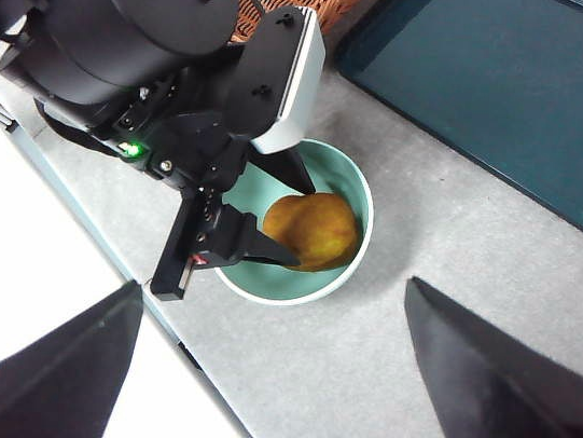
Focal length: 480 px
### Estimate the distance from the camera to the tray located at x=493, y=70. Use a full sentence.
From the viewpoint of this photo, the tray is 38.5cm away.

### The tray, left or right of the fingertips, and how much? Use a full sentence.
The lateral shift required before the jaws line up with the tray is 17.3cm to the right.

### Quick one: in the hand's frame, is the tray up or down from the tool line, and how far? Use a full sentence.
Looking through the wrist camera, the vertical separation between the gripper's forward line and the tray is 1.1cm up.

